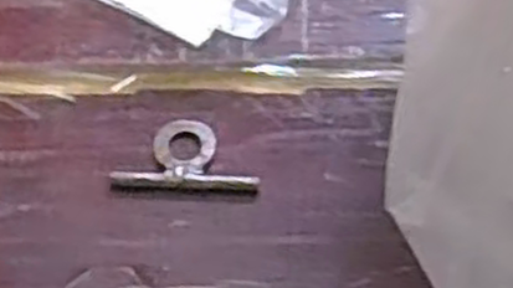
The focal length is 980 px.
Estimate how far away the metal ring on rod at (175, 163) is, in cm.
49.0
